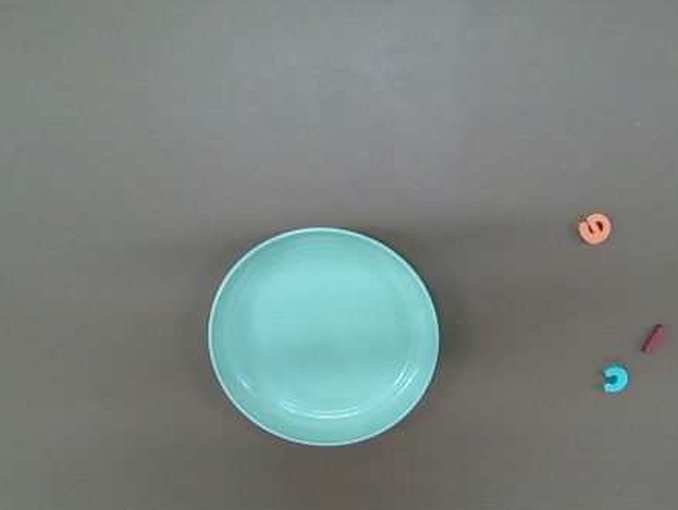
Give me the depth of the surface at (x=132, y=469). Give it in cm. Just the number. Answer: 56.9
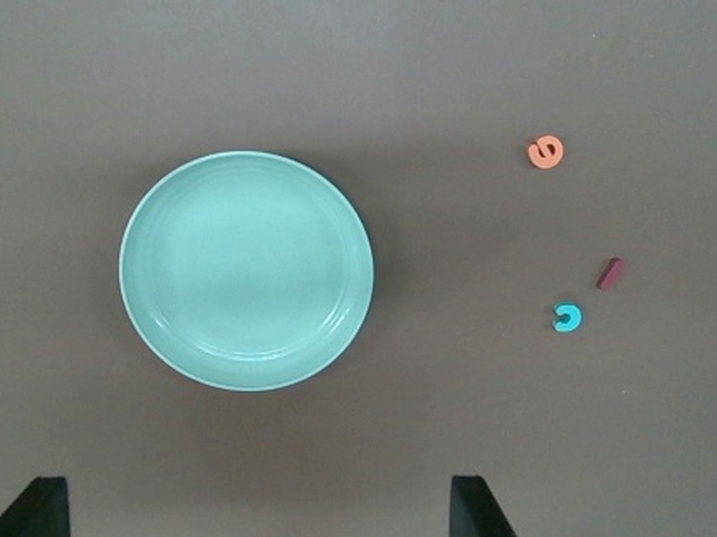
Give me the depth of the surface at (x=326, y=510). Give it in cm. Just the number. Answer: 61.0
